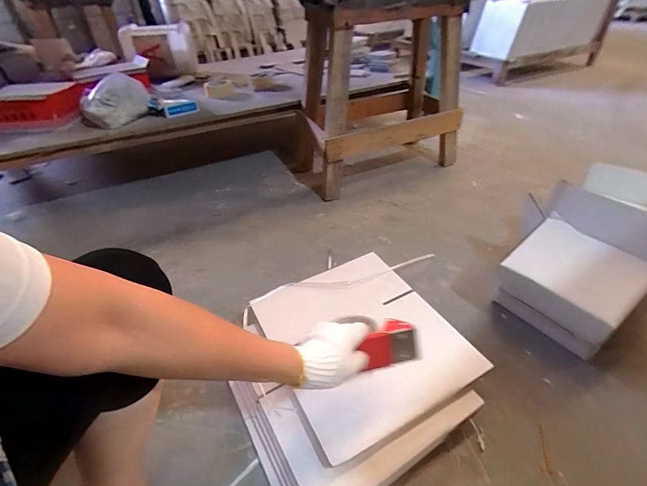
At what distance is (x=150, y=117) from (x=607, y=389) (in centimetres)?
151.8

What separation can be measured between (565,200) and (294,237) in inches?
28.43

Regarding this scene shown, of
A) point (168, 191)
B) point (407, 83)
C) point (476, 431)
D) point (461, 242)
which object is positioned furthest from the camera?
point (407, 83)

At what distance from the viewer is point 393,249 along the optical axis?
3.578 ft

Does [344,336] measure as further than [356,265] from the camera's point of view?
No

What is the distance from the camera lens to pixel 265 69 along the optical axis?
1927mm

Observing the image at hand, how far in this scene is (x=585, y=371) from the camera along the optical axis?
2.363 feet

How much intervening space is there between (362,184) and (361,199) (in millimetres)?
135

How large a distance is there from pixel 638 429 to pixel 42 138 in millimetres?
1789

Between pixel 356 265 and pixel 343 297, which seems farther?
pixel 356 265

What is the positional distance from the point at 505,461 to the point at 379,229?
2.228 ft

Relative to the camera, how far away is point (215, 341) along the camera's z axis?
0.359 metres

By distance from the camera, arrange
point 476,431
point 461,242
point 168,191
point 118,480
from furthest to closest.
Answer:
point 168,191, point 461,242, point 476,431, point 118,480

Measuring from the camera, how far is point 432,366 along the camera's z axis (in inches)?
25.02

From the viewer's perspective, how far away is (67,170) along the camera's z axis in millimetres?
1607

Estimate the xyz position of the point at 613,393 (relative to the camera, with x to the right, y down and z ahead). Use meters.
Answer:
(0.571, 0.295, 0.684)

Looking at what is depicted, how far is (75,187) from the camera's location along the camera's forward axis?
62.38 inches

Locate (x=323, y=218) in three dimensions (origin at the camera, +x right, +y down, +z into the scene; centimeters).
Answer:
(0.0, -8.2, 118.0)

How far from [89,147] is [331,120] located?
0.795 meters

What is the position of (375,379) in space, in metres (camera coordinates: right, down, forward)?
(0.092, 0.238, 0.607)

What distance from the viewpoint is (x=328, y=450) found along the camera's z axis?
528 mm

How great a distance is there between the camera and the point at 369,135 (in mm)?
1183
